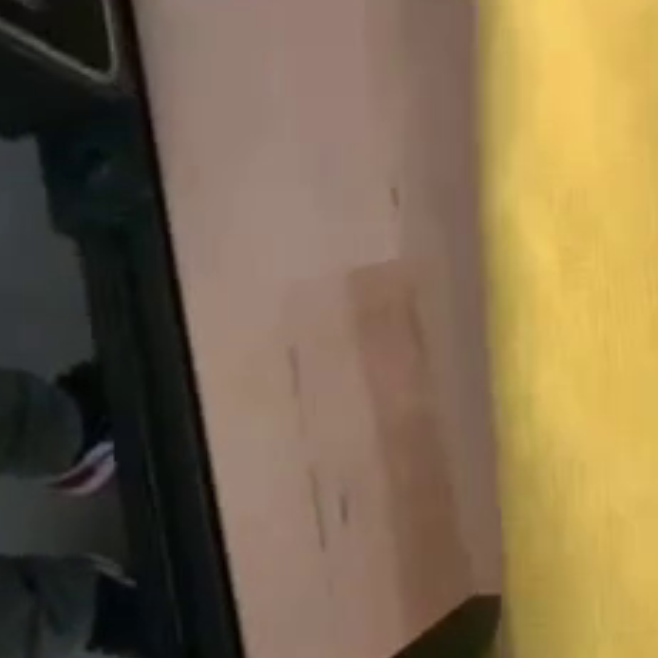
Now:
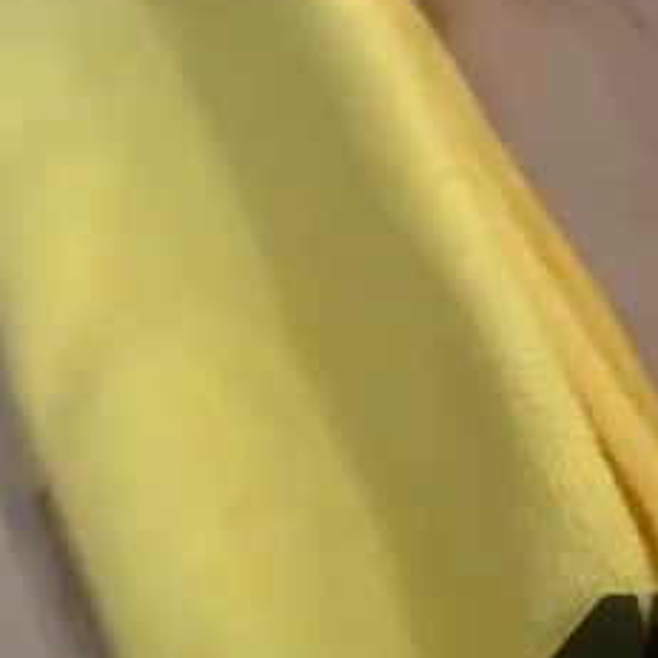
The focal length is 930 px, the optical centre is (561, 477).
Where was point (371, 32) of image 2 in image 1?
out of view
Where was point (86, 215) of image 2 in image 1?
out of view
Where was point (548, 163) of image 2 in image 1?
out of view
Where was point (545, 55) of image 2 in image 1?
out of view
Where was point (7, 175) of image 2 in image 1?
out of view
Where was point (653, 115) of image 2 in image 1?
out of view
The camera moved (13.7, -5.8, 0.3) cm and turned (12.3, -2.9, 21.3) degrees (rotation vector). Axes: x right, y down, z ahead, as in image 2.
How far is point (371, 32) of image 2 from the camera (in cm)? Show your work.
In image 1: out of view, so can't triangulate
Depth by eye ≈ 14.8 cm
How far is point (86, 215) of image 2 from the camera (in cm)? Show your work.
In image 1: out of view, so can't triangulate
Depth by eye ≈ 17.5 cm
